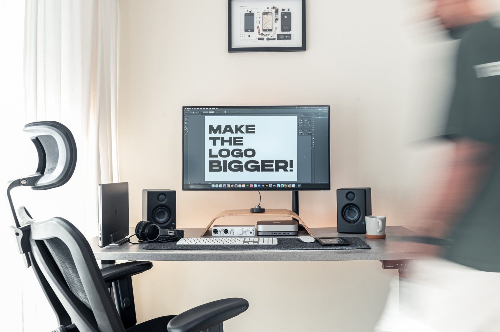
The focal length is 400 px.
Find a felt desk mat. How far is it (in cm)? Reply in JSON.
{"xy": [278, 246], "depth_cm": 161.8}
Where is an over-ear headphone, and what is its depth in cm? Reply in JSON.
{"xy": [155, 233], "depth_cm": 176.1}
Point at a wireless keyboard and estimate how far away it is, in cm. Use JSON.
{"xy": [228, 240], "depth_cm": 172.2}
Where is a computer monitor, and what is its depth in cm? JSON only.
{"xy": [255, 148], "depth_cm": 199.2}
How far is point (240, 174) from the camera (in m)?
1.99
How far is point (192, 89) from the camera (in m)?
2.23
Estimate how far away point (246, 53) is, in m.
2.23
